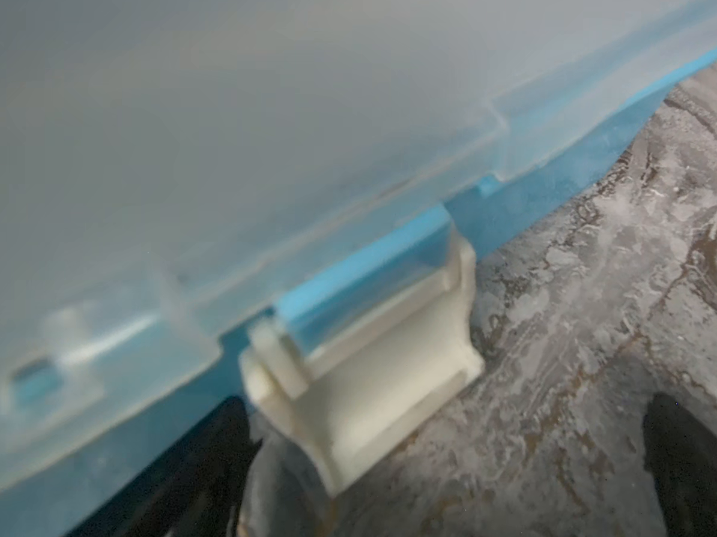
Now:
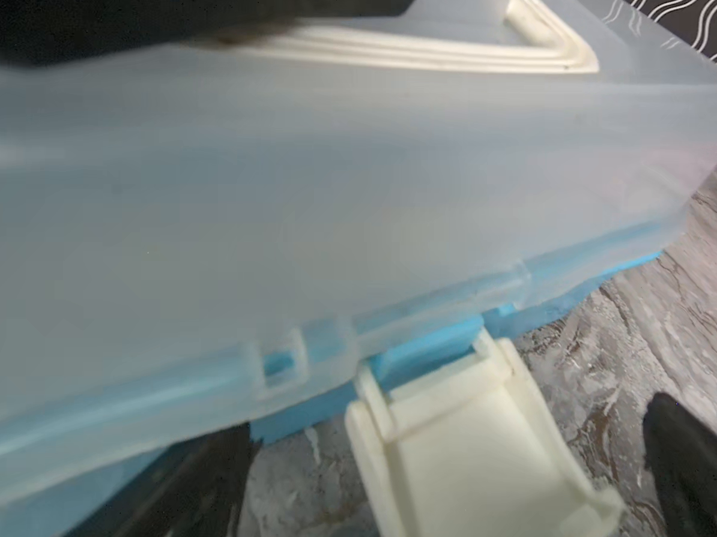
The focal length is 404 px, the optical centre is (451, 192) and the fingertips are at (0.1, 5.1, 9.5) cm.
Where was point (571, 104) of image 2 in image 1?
out of view
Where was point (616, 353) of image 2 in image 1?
[707, 166]
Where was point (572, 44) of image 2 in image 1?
out of view
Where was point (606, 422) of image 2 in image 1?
out of view
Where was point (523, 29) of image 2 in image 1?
out of view
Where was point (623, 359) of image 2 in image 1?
out of view
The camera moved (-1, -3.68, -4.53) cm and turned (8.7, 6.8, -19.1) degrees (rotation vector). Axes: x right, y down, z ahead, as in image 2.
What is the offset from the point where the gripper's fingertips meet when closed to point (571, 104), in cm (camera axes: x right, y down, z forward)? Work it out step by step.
Same point in image 1: out of view, so can't triangulate
Depth by eye: about 8.9 cm
Right of the camera: about 2.7 cm
Down from the camera: about -1.8 cm
Offset = (right, down, depth) - fingertips = (2.7, -1.8, 8.9) - (0.1, 5.1, 9.5) = (2.6, -6.9, -0.6) cm
Would closing now pinch that exact spot? no
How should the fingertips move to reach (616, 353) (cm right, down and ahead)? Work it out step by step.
Same point in image 1: (707, 166)
Lens distortion: small, but non-square pixels can throw off triangulation
Depth by eye: about 24.3 cm
Right of the camera: about 10.0 cm
Down from the camera: about 9.1 cm
Offset = (right, down, depth) - fingertips = (10.0, 9.1, 24.3) - (0.1, 5.1, 9.5) = (9.9, 4.0, 14.8) cm
Would closing now pinch that exact spot? no
